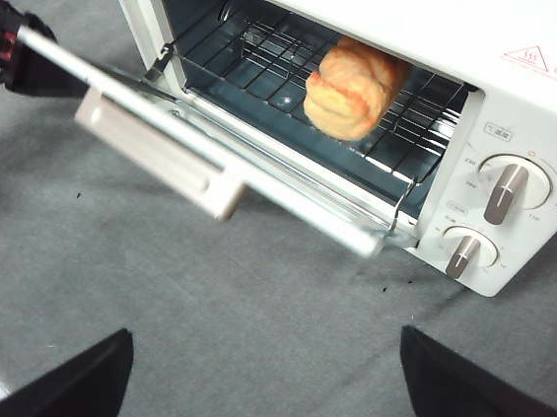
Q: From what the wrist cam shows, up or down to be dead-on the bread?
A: Shift up.
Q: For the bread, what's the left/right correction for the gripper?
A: My estimate is 5.8 centimeters to the right.
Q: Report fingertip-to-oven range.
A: About 18.7 centimeters straight-line.
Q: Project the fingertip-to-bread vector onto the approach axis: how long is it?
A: 19.4 centimeters along the approach axis.
